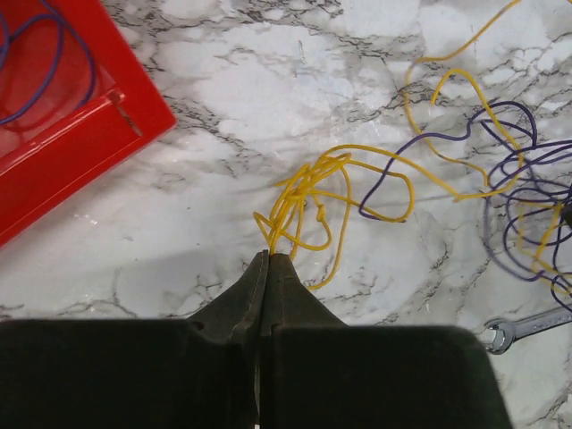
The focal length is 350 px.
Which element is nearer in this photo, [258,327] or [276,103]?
[258,327]

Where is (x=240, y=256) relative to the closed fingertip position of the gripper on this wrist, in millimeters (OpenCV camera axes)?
(-19, 2, 39)

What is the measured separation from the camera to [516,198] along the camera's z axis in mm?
233

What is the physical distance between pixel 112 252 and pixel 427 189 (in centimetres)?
18.1

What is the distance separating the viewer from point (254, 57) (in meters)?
0.176

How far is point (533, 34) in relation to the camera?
0.219m

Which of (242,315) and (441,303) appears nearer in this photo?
(242,315)

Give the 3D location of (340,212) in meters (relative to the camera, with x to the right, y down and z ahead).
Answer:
(0.030, -0.004, 0.201)

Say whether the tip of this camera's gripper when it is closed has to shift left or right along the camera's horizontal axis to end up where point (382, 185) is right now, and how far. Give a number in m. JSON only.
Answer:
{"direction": "right", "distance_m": 0.061}

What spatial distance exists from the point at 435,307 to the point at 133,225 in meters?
0.190

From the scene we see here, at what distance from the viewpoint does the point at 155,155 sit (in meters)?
0.170

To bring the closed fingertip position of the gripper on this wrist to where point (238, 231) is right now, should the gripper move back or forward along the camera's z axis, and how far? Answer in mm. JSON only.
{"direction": "forward", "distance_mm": 37}

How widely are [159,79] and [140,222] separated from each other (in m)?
0.070

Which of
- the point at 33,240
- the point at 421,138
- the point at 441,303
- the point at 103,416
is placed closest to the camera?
the point at 103,416

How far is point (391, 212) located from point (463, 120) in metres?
0.074

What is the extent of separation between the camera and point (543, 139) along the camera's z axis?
23.3cm

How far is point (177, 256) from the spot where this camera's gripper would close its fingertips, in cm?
5.9

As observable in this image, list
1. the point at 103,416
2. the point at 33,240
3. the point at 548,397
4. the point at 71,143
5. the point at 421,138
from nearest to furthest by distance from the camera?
the point at 103,416, the point at 71,143, the point at 33,240, the point at 421,138, the point at 548,397

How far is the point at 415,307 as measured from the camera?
0.734ft

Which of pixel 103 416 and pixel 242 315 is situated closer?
pixel 103 416

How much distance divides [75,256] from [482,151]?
9.44 inches

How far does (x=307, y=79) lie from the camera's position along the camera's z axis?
185 millimetres

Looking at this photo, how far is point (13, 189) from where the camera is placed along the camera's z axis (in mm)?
121

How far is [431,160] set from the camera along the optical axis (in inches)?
8.34

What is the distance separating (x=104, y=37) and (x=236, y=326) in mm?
93

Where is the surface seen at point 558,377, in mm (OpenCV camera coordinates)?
(209, 123, 269)

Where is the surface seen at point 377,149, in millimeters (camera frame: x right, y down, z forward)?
(51, -40, 201)
